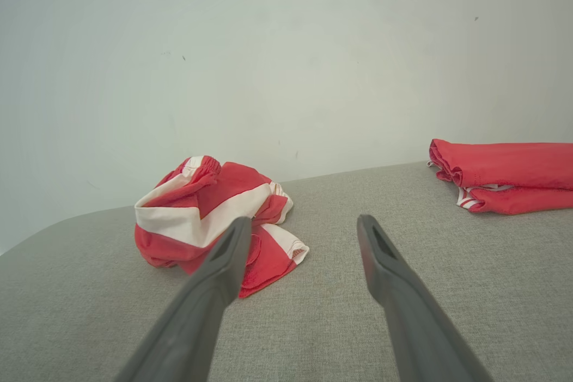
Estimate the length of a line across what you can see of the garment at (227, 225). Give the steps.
Real size ≈ 15.5 cm
Endpoints: (144, 196), (306, 253)
Size in the image = √((306 - 144)² + (253 - 196)²) = 172 px
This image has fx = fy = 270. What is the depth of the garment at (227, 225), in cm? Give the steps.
Depth = focal length · real size / size in the image = 270 · 15.5 / 172 = 24.3 cm
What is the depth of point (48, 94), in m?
0.60
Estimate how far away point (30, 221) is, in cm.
79.1
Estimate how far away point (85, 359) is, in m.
0.22
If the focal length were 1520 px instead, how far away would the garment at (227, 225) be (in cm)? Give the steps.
Depth = focal length · real size / size in the image = 1520 · 15.5 / 172 = 137.0 cm
